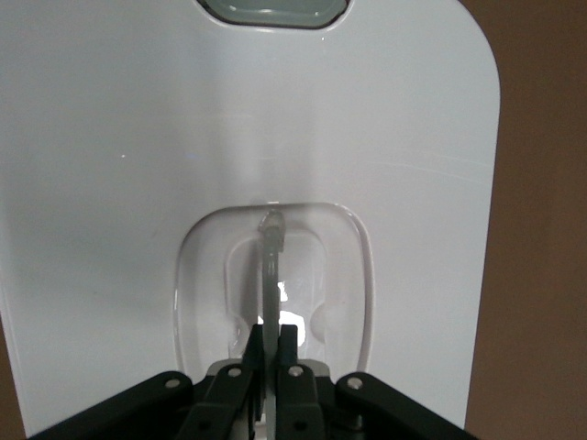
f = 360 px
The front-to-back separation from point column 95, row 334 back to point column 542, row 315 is twenty-five centimetres.
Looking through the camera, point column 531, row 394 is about forty-three centimetres away.
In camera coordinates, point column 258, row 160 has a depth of sixteen centimetres.
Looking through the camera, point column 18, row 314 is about twenty-one centimetres away.
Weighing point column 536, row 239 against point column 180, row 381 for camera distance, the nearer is point column 180, row 381.
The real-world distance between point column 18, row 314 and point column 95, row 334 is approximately nine centimetres.
